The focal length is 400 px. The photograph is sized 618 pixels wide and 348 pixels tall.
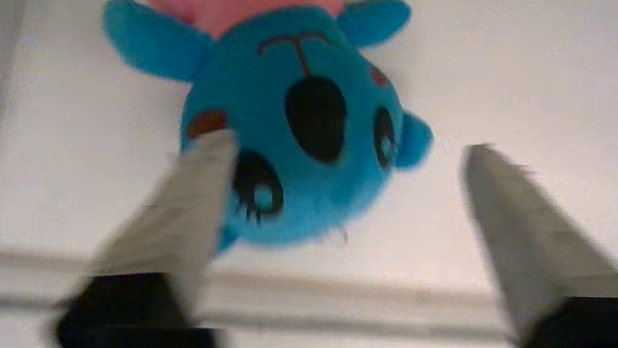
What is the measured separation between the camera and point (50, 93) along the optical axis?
0.211m

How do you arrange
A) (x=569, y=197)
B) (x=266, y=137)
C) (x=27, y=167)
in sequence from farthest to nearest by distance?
(x=569, y=197)
(x=27, y=167)
(x=266, y=137)

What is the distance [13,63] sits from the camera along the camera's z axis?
8.05 inches

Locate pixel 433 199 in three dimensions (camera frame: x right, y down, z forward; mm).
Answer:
(83, 17, 263)

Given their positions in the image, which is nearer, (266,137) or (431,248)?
(266,137)

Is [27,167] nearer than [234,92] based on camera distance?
No

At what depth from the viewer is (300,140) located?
0.510ft

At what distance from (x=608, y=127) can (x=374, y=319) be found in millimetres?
229

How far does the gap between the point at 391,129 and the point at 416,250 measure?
0.117 m

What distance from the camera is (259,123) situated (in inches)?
6.13

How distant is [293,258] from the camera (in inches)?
9.58

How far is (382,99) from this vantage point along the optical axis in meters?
0.170

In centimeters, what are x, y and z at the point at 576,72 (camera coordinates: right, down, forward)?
(19.9, -7.6, 28.8)

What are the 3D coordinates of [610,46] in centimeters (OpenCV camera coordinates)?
(23.2, -9.8, 29.6)

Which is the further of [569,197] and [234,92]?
[569,197]

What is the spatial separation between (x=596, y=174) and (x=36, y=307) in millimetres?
380

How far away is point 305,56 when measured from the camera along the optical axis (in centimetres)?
16.2

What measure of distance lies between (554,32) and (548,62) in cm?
2.4

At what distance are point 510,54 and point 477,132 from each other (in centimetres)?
6.3

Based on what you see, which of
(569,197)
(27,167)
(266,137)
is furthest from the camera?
(569,197)

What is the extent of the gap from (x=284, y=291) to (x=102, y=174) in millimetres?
125

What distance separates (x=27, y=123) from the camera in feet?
0.685

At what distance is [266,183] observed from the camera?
155 millimetres
